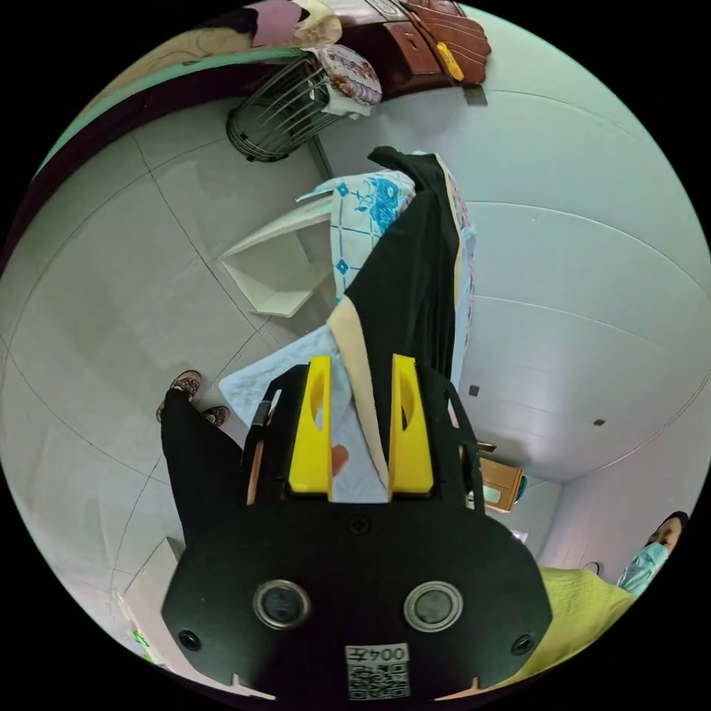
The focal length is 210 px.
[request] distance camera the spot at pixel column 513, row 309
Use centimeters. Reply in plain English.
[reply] The spot at pixel column 513, row 309 lies at roughly 136.0 cm from the camera.
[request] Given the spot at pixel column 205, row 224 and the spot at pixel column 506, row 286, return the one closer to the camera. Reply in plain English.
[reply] Checking the spot at pixel column 205, row 224 against the spot at pixel column 506, row 286, the one with less depth is the spot at pixel column 205, row 224.
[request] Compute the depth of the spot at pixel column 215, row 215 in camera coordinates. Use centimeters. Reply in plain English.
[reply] Along the camera's viewing axis, the spot at pixel column 215, row 215 is 81.0 cm out.
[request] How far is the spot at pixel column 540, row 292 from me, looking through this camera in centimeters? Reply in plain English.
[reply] In this image, the depth of the spot at pixel column 540, row 292 is roughly 111.1 cm.
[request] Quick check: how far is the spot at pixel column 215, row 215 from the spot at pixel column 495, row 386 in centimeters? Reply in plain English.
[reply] The real-world distance between the spot at pixel column 215, row 215 and the spot at pixel column 495, row 386 is approximately 294.5 cm.
